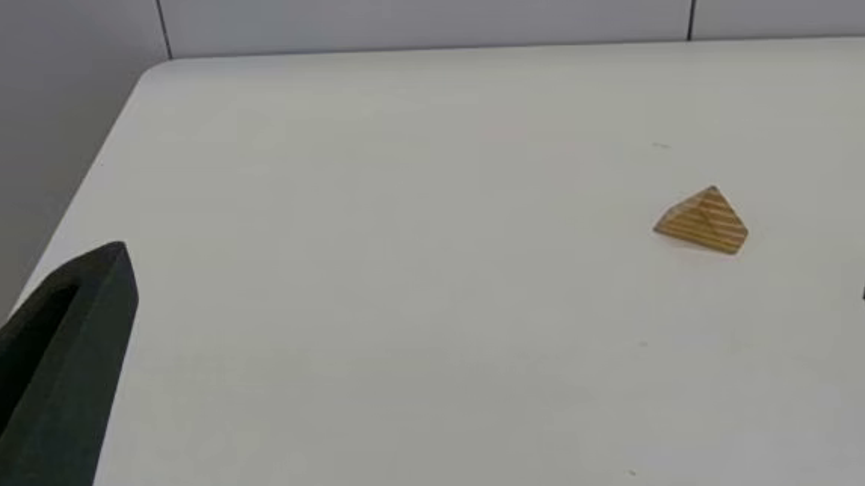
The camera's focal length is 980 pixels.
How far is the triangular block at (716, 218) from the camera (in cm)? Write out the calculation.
True size: about 4.1 cm
Opposite edges: (673, 205), (744, 227)
Size in pixels = sqrt((744 - 673)^2 + (227 - 205)^2) = 74 px
Depth = focal length * true size / size in pixels = 980 * 4.1 / 74 = 54.3 cm
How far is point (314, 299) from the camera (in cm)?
50.9
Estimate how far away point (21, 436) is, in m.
0.086
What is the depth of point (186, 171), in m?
0.607
